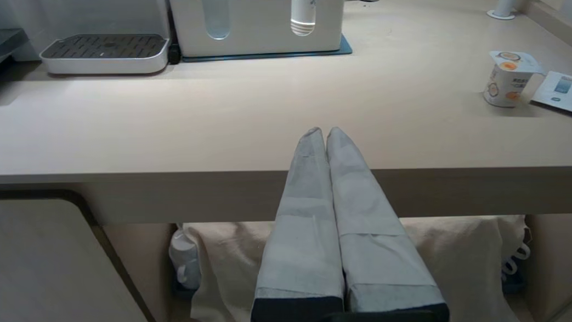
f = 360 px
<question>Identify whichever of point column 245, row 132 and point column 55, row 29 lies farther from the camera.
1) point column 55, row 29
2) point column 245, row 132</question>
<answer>1</answer>
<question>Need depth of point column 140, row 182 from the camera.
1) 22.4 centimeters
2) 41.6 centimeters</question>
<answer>2</answer>
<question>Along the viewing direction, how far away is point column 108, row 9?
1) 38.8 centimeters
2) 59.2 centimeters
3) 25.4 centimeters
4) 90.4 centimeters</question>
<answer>2</answer>
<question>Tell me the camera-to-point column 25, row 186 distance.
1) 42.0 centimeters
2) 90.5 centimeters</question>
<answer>1</answer>
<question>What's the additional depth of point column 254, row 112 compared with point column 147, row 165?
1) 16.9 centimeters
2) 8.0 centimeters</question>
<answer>2</answer>
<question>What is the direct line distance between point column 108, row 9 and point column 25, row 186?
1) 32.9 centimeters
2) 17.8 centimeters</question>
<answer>1</answer>
